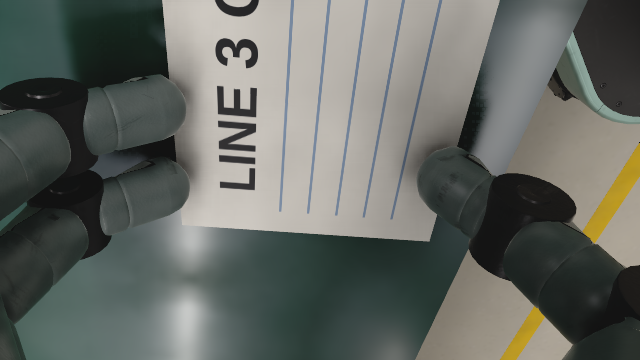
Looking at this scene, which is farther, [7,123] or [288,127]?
[288,127]

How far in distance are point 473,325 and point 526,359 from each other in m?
0.248

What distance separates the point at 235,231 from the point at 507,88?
88 mm

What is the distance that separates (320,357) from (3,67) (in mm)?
140

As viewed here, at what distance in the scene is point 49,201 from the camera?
100mm

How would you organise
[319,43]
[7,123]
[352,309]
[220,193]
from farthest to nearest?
1. [352,309]
2. [220,193]
3. [319,43]
4. [7,123]

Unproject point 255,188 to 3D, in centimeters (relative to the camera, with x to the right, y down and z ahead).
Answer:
(-1.8, 0.2, 13.1)

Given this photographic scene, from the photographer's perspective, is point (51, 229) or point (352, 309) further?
point (352, 309)

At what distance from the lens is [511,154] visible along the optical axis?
0.129 metres

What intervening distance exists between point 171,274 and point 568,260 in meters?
0.118

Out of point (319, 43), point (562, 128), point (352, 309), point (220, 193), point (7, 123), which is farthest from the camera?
point (562, 128)

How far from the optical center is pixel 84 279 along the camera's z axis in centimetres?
15.4

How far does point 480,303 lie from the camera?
1.265 metres

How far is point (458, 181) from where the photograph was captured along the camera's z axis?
11.0cm

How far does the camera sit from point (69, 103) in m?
0.090

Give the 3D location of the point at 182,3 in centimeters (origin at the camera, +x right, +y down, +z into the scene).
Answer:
(-3.1, -4.0, 10.4)

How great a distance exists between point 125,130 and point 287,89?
0.129ft

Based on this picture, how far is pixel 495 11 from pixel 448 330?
4.428ft

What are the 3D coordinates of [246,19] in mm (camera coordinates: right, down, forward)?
(-17, -37, 106)

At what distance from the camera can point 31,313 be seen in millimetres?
163

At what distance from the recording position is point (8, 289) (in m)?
0.084

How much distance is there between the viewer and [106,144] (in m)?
0.099
